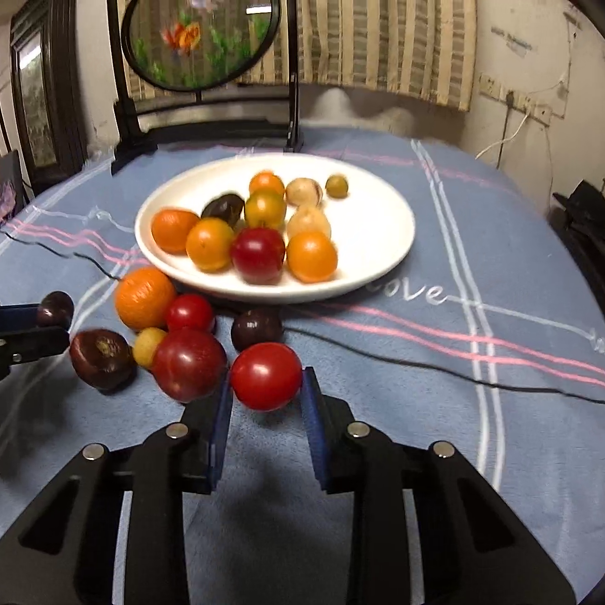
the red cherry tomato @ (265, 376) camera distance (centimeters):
10.9
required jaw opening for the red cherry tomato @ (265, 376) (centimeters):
2.9
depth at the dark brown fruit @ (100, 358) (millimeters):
147
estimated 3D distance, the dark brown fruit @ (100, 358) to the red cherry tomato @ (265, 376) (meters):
0.106
